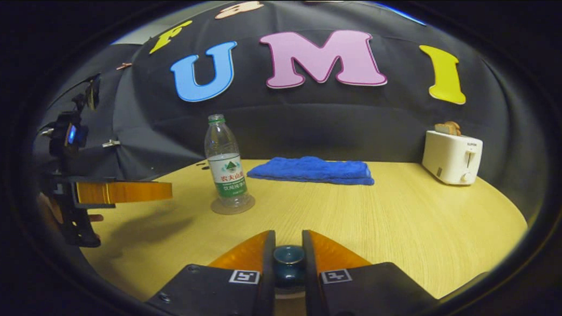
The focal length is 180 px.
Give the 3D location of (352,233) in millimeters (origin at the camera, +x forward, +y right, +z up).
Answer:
(233, 114, -134)

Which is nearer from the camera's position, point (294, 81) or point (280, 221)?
point (280, 221)

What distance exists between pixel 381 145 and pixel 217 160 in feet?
1.690

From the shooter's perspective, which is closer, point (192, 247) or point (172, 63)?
point (192, 247)

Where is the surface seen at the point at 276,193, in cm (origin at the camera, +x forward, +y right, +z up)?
(42.0, -1.2, -9.9)

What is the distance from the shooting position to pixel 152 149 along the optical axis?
2.708ft

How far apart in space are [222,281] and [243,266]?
2.3cm

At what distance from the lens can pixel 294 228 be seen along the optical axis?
0.879 ft

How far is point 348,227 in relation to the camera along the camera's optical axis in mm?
250

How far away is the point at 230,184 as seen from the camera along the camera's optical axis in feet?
1.108

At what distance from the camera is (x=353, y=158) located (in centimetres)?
58.5

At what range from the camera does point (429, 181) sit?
0.346 meters

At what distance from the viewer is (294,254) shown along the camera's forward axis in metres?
0.099

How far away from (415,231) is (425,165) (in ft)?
1.264

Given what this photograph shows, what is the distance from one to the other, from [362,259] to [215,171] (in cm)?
31.3

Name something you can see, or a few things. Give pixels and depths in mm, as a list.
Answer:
- teacup lid (289, 259): 95 mm

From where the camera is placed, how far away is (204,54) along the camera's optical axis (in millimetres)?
572

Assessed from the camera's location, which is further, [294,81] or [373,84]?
[294,81]
